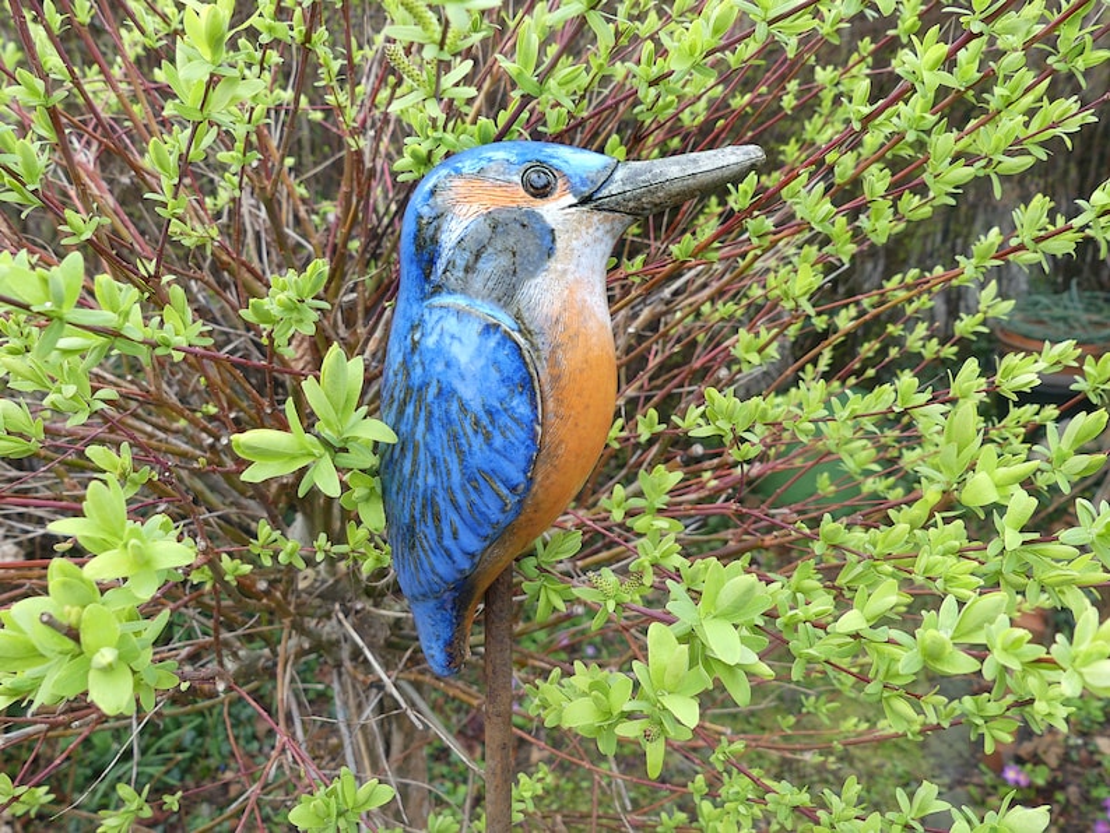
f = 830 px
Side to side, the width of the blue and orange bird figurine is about 8.8cm.
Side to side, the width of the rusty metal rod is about 1.1cm.
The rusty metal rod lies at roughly 37.4cm from the camera.
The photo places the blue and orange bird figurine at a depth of 30.0cm.
